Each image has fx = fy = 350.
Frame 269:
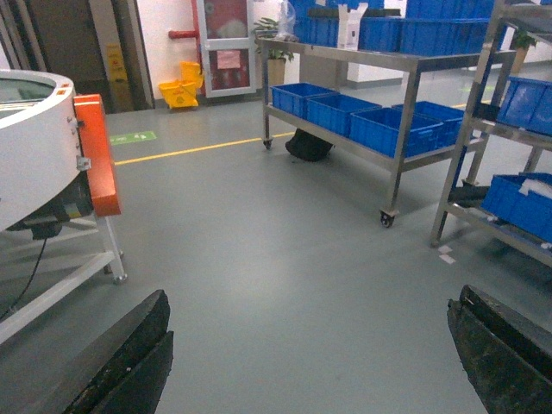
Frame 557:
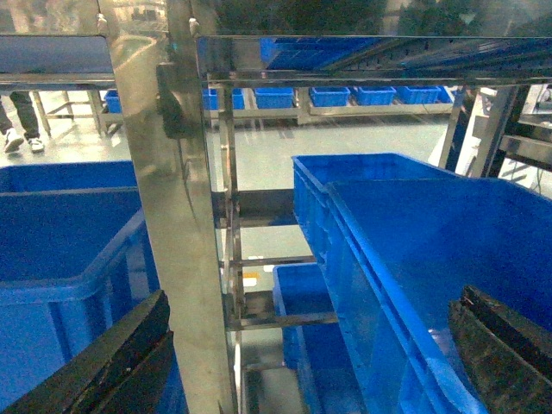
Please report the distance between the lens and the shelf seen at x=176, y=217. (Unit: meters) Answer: ~0.19 meters.
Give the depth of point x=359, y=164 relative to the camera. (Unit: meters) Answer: ~1.04 meters.
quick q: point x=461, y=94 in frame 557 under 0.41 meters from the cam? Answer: No.
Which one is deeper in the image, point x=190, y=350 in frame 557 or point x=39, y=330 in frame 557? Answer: Point x=39, y=330 in frame 557.
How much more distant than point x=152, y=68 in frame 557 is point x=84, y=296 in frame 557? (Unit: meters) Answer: ~0.16 meters.
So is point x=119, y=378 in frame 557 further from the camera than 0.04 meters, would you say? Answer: Yes.
